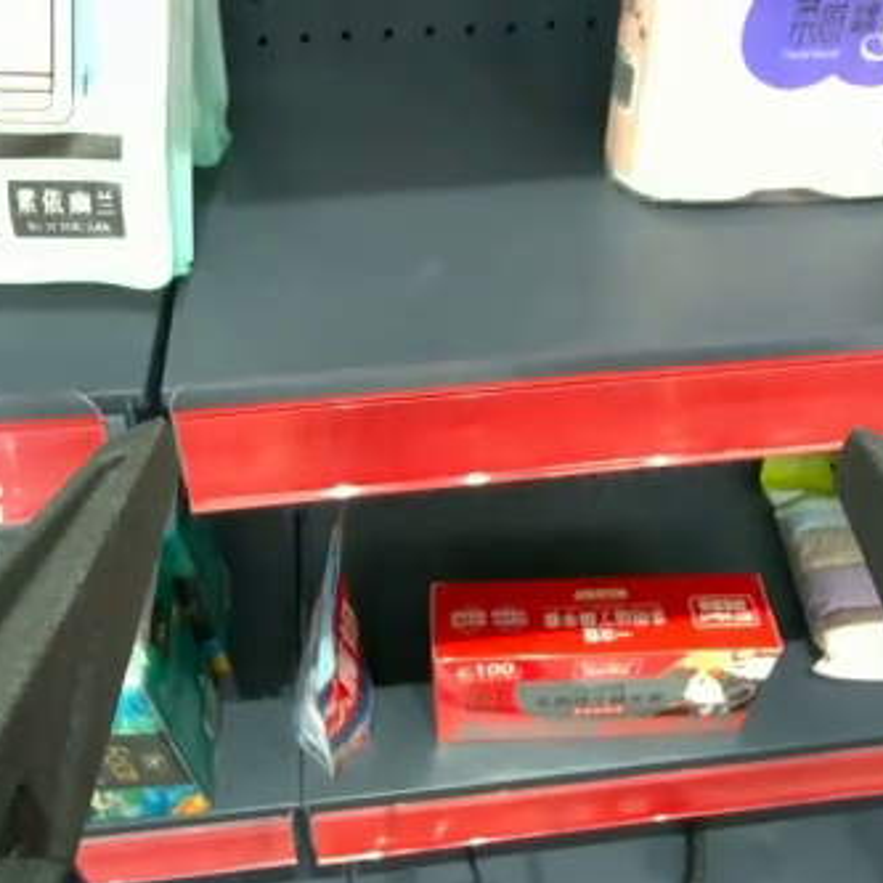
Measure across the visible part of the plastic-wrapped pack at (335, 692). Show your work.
Physical size ≈ 15.2 cm
Endpoints: (330, 772), (344, 569)
Apparent size = √((344 − 330)² + (772 − 569)²) = 203 px
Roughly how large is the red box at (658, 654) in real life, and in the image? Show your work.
Physical size ≈ 23.6 cm
Endpoints: (435, 663), (780, 650)
Apparent size = √((780 − 435)² + (663 − 650)²) = 345 px
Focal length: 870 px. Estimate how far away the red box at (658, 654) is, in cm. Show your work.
Distance from the camera = focal length × physical size ÷ apparent size = 870 × 23.6 ÷ 345 = 59.5 cm
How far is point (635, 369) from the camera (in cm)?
33.2
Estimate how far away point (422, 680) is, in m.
0.715
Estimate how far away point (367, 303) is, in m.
0.358
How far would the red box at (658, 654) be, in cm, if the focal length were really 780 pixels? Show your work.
Distance from the camera = focal length × physical size ÷ apparent size = 780 × 23.6 ÷ 345 = 53.4 cm
